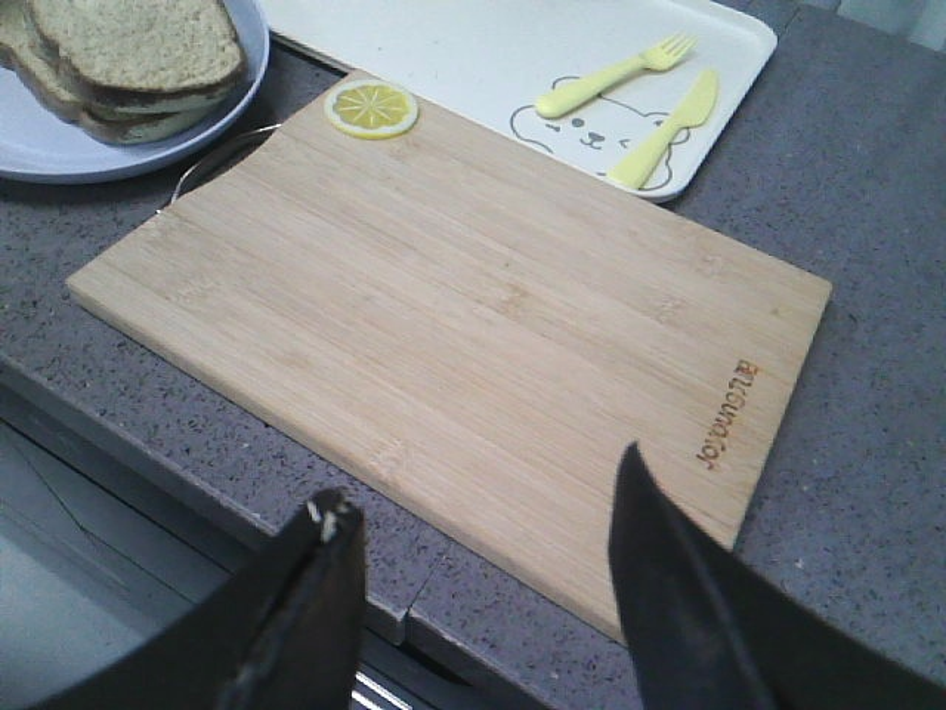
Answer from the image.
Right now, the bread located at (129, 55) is 40.8 cm from the gripper tips.
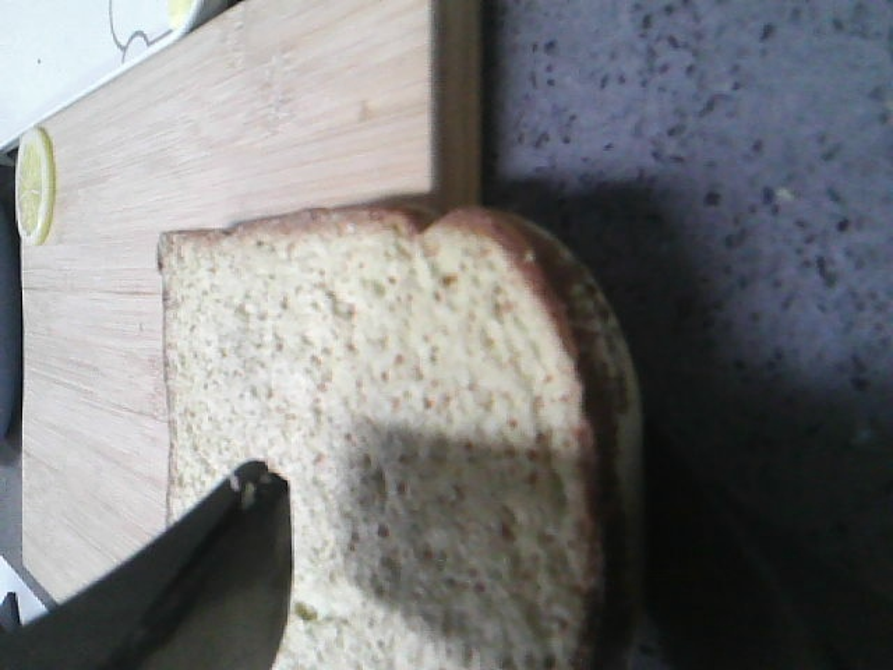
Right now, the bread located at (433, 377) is 2.2 cm from the gripper tips.
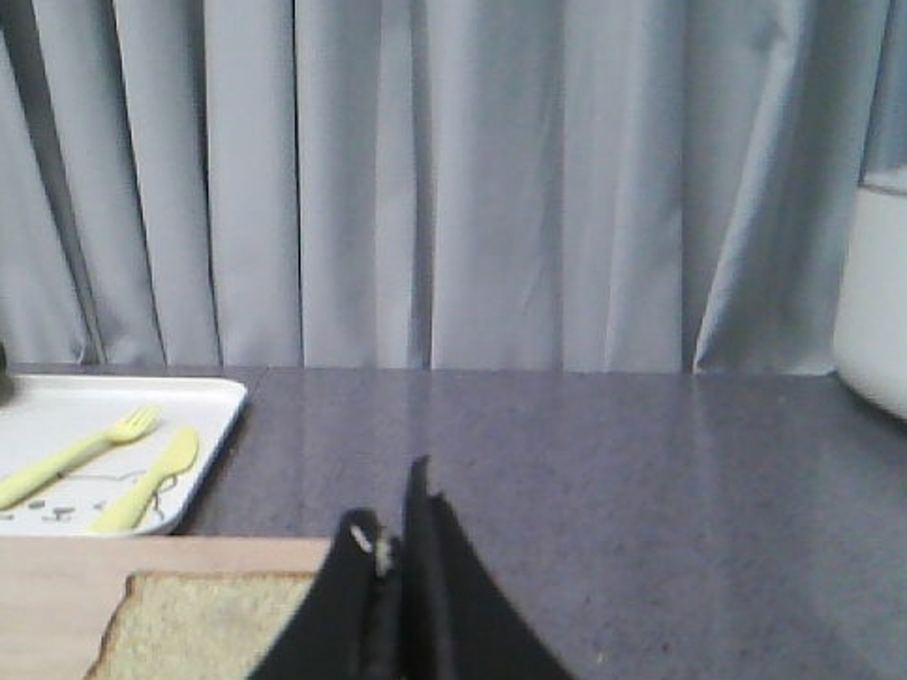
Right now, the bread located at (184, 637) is 28.2 cm from the gripper tips.
